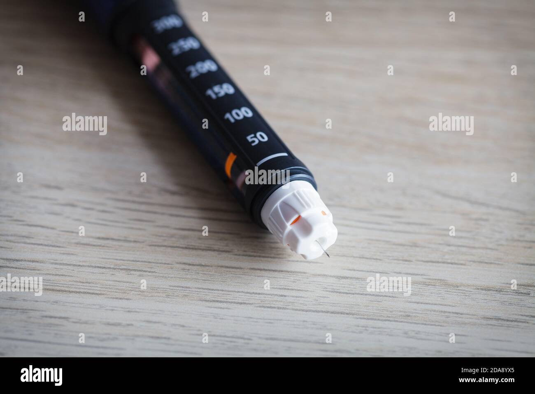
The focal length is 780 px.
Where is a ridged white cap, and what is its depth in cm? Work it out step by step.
Location: (299, 219)
Opposite edges: (275, 190), (325, 249)
Size in pixels = sqrt((325 - 275)^2 + (249 - 190)^2) = 77 px
Physical size: about 1.4 cm
Depth = focal length * physical size / size in pixels = 780 * 1.4 / 77 = 14.2 cm
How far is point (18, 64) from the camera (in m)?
0.180
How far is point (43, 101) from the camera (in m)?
0.173
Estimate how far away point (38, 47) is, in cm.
18.4
